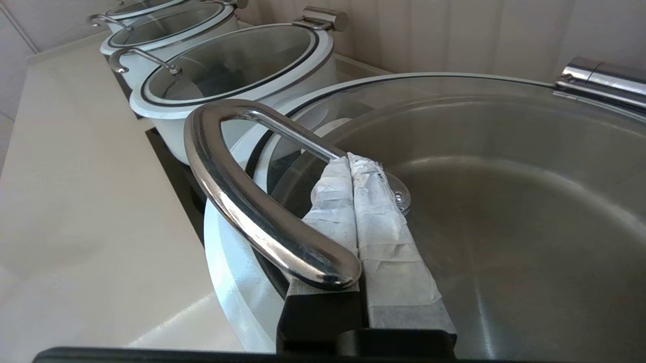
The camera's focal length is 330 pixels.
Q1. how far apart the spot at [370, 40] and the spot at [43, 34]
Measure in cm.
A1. 141.4 cm

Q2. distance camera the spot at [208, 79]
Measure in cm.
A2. 55.2 cm

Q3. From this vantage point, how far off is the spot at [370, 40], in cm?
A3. 59.8 cm

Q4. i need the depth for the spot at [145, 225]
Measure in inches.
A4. 17.4 in

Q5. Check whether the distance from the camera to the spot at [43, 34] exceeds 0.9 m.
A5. Yes

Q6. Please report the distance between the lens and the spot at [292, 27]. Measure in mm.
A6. 540 mm

